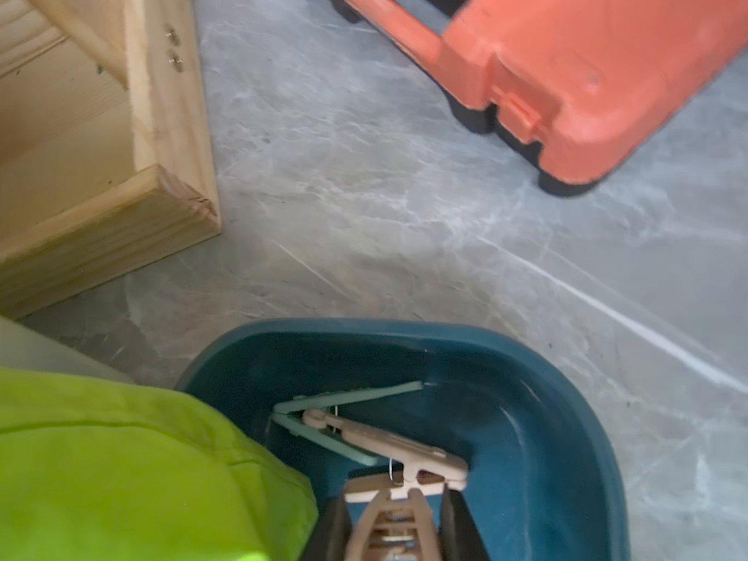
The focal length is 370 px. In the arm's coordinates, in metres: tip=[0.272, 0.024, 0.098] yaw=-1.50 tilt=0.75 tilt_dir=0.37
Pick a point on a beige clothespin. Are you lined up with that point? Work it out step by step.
Beige clothespin: pixel (391, 548)
Spot straight below the gripper: (396, 520)
Gap right in the picture ≈ 0.001 m
Gap up in the picture ≈ -0.005 m
Picture right, in the arm's axes = (cos(yaw), sin(yaw)) = (cos(-1.50), sin(-1.50)) = (0.071, -0.997)
Picture up, in the arm's axes = (-sin(yaw), cos(yaw)) = (0.997, 0.071)
Move = gap right · picture right + gap up · picture up = 0.001 · (0.071, -0.997) + (-0.005) · (0.997, 0.071) = (-0.005, -0.001) m
Target = tip + move = (0.272, 0.024) + (-0.005, -0.001) = (0.267, 0.023) m
Distance to move = √((-0.005)² + (-0.001)²) = 0.005 m
Lined up (within 0.02 m)? 0.005 < 0.02, so yes
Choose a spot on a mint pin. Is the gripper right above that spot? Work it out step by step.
Mint pin: pixel (326, 401)
Spot straight below the gripper: (396, 520)
Gap right in the picture ≈ -0.052 m
Gap up in the picture ≈ 0.030 m
Picture right, in the arm's axes = (cos(yaw), sin(yaw)) = (cos(-1.50), sin(-1.50)) = (0.071, -0.997)
Picture up, in the arm's axes = (-sin(yaw), cos(yaw)) = (0.997, 0.071)
Move = gap right · picture right + gap up · picture up = -0.052 · (0.071, -0.997) + 0.030 · (0.997, 0.071) = (0.026, 0.054) m
Target = tip + move = (0.272, 0.024) + (0.026, 0.054) = (0.298, 0.078) m
Distance to move = √(0.026² + 0.054²) = 0.060 m
Lined up (within 0.02 m)? 0.060 ≥ 0.02, so no
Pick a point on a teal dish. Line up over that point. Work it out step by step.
Teal dish: pixel (563, 436)
Spot straight below the gripper: (396, 520)
Gap right in the picture ≈ 0.051 m
Gap up in the picture ≈ 0.017 m
Picture right, in the arm's axes = (cos(yaw), sin(yaw)) = (cos(-1.50), sin(-1.50)) = (0.071, -0.997)
Picture up, in the arm's axes = (-sin(yaw), cos(yaw)) = (0.997, 0.071)
Move = gap right · picture right + gap up · picture up = 0.051 · (0.071, -0.997) + 0.017 · (0.997, 0.071) = (0.021, -0.050) m
Target = tip + move = (0.272, 0.024) + (0.021, -0.050) = (0.293, -0.026) m
Distance to move = √(0.021² + (-0.050)²) = 0.054 m
Lined up before the move (within 0.02 m)? 0.054 ≥ 0.02, so no
